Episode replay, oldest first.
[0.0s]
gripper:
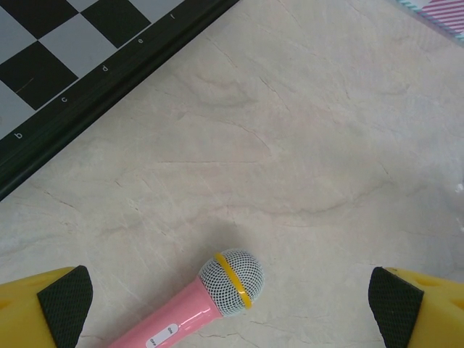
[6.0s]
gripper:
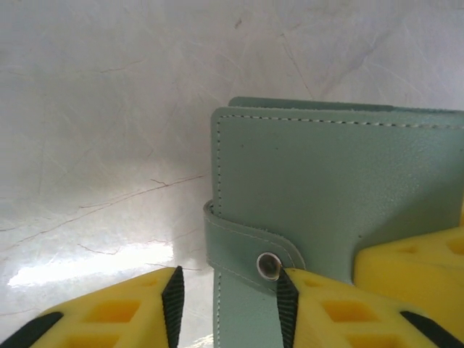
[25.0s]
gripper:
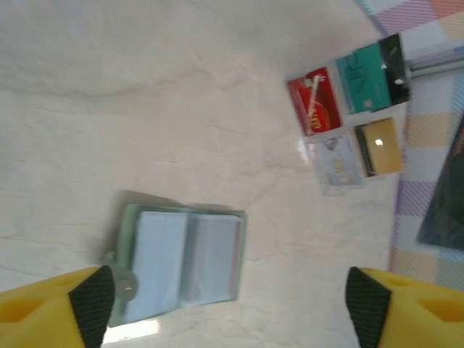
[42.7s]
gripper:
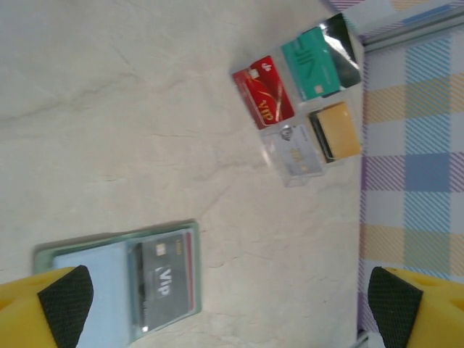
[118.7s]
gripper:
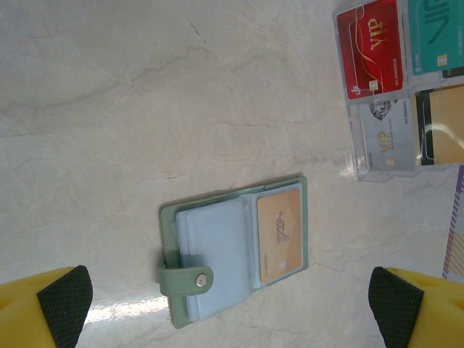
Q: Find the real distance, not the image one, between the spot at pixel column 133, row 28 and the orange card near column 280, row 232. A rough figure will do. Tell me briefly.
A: I'd say 214 millimetres.
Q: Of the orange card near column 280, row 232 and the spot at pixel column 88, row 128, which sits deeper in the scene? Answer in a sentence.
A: The farther one is the orange card near column 280, row 232.
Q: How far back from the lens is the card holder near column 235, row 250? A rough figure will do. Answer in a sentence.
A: The camera is 248 millimetres from the card holder near column 235, row 250.
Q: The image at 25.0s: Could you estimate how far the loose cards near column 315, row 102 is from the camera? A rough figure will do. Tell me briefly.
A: Roughly 392 millimetres from the viewpoint.
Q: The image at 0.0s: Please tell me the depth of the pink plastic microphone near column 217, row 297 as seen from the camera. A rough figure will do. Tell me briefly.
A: Looks like 219 millimetres.
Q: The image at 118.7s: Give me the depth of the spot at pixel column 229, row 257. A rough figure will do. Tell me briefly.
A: About 244 millimetres.
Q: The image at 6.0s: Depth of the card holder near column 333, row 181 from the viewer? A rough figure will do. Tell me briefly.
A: Maybe 86 millimetres.
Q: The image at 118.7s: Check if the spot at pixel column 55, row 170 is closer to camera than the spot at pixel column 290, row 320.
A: Yes
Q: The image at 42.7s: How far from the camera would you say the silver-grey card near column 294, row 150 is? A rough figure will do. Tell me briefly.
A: About 425 millimetres.
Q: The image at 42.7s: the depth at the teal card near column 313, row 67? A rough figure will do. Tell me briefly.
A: Somewhere near 372 millimetres.
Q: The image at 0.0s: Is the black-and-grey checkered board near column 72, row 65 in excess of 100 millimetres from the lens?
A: Yes
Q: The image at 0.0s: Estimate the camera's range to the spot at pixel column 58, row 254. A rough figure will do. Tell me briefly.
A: Close to 227 millimetres.
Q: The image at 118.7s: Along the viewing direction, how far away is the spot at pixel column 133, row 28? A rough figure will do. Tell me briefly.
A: About 193 millimetres from the camera.
